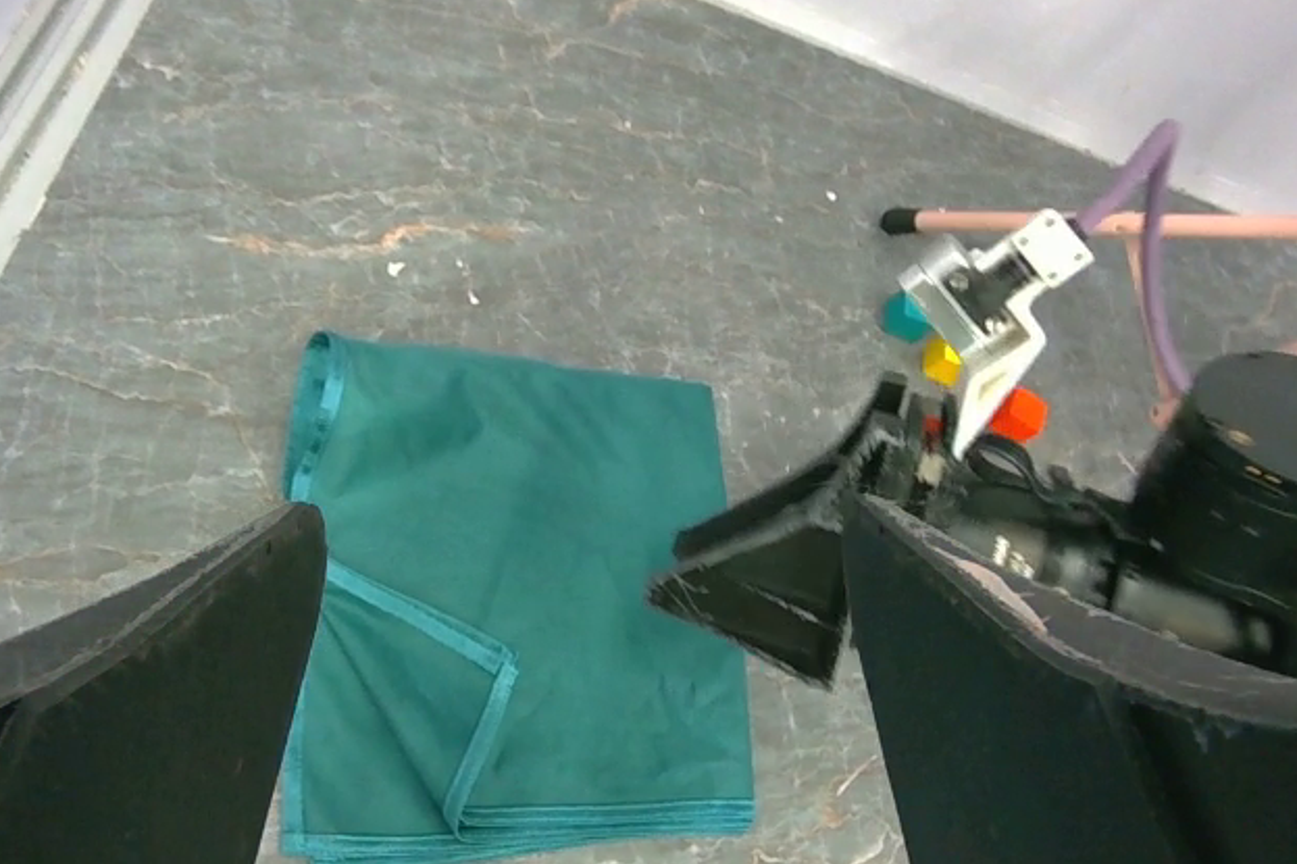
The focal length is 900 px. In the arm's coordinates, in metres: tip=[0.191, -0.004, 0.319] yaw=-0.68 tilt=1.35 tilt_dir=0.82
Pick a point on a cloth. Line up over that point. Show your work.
Cloth: pixel (523, 713)
Where the gripper would land: (386, 732)
Offset right in the picture ~ 0.066 m
Offset up in the picture ~ 0.011 m
Picture right, in the arm's axes = (cos(yaw), sin(yaw)) = (cos(-0.68), sin(-0.68)) = (0.778, -0.629)
Picture up, in the arm's axes = (-sin(yaw), cos(yaw)) = (0.629, 0.778)
Move = offset right * picture right + offset up * picture up = 0.066 * (0.778, -0.629) + 0.011 * (0.629, 0.778) = (0.058, -0.033) m
New position = tip + move = (0.191, -0.004) + (0.058, -0.033) = (0.249, -0.037) m
Distance to move = sqrt(0.058**2 + (-0.033)**2) = 0.067 m
Lined up before the move (within 0.02 m)? 0.067 >= 0.02, so no
